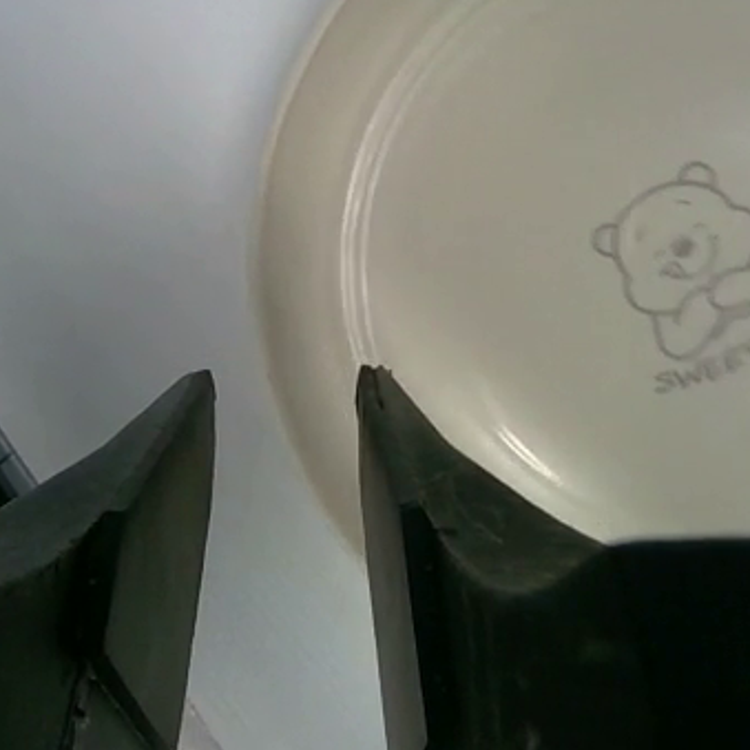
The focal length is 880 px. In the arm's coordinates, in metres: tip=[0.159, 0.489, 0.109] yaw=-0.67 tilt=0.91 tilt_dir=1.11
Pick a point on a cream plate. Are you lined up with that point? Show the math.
Cream plate: at (644, 162)
Spot straight below the gripper: (367, 360)
Gap right in the picture ≈ 0.064 m
Gap up in the picture ≈ 0.045 m
Picture right, in the arm's axes = (cos(yaw), sin(yaw)) = (cos(-0.67), sin(-0.67)) = (0.784, -0.621)
Picture up, in the arm's axes = (-sin(yaw), cos(yaw)) = (0.621, 0.784)
Move = gap right × picture right + gap up × picture up = 0.064 × (0.784, -0.621) + 0.045 × (0.621, 0.784) = (0.078, -0.004) m
Goal = tip + move = (0.159, 0.489) + (0.078, -0.004) = (0.237, 0.485) m
Length of the move = √(0.078² + (-0.004)²) = 0.078 m
Lined up (within 0.02 m)? 0.078 ≥ 0.02, so no
